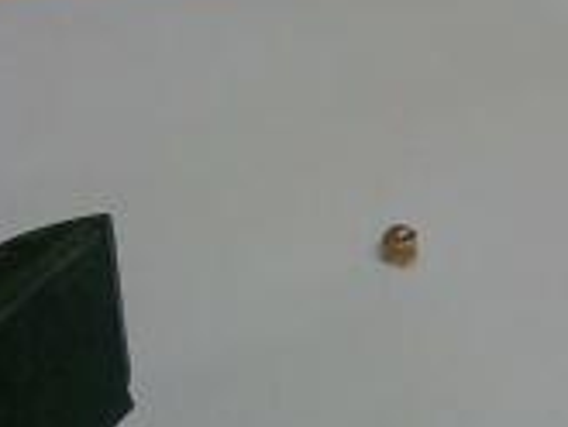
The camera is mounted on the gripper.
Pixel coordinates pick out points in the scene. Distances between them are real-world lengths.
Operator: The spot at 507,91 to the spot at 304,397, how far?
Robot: Roughly 0.188 m.
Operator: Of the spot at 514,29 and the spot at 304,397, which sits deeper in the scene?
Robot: The spot at 514,29 sits farther back.
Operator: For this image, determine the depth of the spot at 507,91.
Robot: Around 0.330 m.
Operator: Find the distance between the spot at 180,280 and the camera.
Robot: Maybe 0.251 m.
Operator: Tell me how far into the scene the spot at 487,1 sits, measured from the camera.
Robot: 0.402 m.
